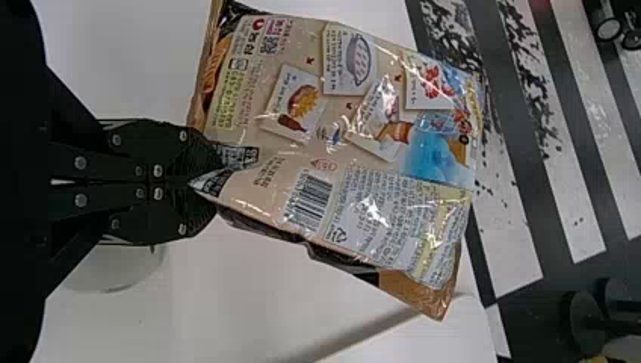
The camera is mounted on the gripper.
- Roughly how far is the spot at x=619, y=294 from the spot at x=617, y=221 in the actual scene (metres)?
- 0.51 m
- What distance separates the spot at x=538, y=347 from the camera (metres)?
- 1.56 m
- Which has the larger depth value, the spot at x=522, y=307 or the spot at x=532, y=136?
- the spot at x=532, y=136
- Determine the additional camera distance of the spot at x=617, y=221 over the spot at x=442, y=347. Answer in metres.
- 1.85 m
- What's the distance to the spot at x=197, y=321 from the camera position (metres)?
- 0.27 m
